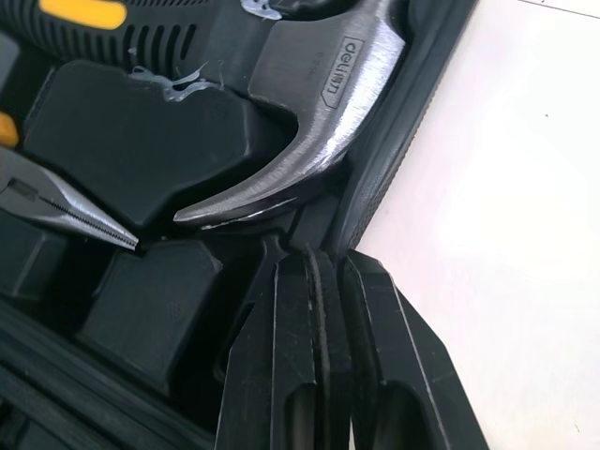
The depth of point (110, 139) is 11.6 cm.
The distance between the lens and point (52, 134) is 12.2 cm.
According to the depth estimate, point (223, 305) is 10.2 cm from the camera.
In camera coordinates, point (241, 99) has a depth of 10.6 cm.
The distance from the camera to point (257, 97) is 10.7 cm.
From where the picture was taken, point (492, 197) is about 11.2 cm away.
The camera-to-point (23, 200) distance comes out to 11.6 cm.
